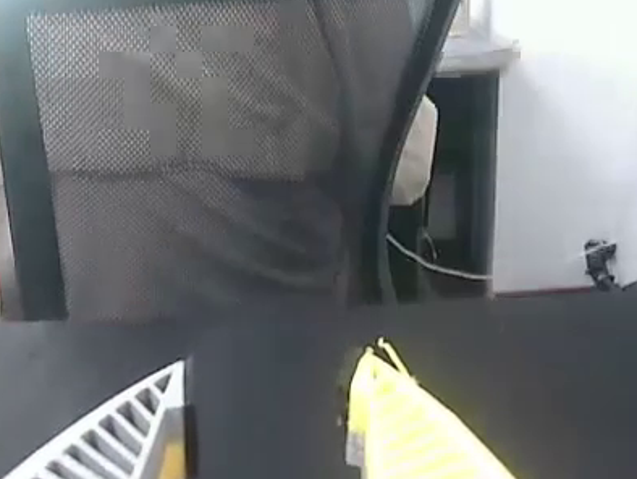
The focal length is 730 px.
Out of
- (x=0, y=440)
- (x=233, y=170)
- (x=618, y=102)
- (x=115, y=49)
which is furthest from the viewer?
(x=618, y=102)

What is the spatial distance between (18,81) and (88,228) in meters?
0.140

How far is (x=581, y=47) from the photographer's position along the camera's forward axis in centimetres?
134.4

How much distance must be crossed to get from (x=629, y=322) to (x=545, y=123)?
3.397ft

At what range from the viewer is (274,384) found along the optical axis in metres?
0.403

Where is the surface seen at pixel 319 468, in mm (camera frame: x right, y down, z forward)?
(0, 105, 339)

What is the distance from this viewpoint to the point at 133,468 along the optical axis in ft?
0.312

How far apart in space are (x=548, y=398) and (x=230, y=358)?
17.2 centimetres

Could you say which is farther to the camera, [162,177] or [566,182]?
[566,182]

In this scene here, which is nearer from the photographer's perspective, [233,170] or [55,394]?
[55,394]

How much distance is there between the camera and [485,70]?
126.0cm

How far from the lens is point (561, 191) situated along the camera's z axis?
1.448 m

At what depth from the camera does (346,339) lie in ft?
1.451

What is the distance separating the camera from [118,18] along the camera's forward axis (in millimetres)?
543

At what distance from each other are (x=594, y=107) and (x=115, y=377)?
45.99 inches

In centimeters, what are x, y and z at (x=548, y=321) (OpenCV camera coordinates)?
(13.3, 4.8, 44.5)

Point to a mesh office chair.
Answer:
[223,131]

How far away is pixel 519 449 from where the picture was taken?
0.345 metres
